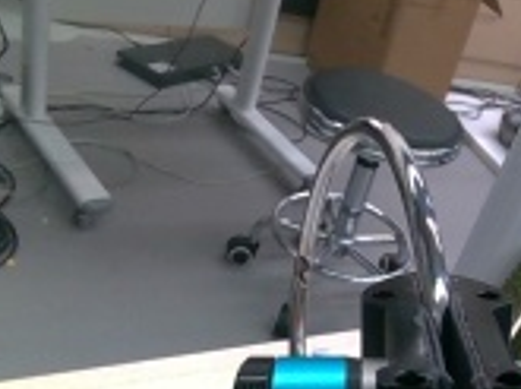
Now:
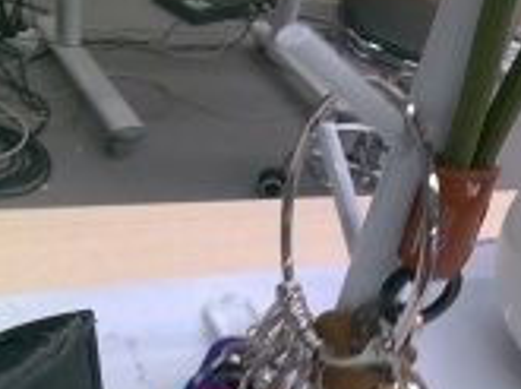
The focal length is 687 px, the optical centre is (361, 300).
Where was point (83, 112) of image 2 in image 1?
[49, 183]
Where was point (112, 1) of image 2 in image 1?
[75, 64]
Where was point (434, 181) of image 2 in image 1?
out of view
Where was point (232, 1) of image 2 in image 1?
[196, 64]
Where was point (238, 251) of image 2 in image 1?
out of view
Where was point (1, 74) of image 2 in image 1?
out of view
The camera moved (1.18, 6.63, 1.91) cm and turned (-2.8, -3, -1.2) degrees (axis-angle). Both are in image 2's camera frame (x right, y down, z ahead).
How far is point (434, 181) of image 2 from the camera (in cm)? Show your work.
Same point in image 1: out of view, so can't triangulate
Depth by eye ≈ 17.3 cm
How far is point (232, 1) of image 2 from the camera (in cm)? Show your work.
Same point in image 1: (196, 64)
Lens distortion: small
Without the rotation = (196, 64) rotated by (2.8, 3, 1.2) degrees = (236, 26)
Disparity in y = 26 - 1 = 25 px
Pixels from centre = 26 - 300 = -274 px
Depth = (focal length * move down - pixels from centre * move ahead) / disparity = (687 * 6.63 - (-274) * 1.91) / 25 = (4554.81 - (-523.34)) / 25 = 5078.15 / 25 = 203.1 cm
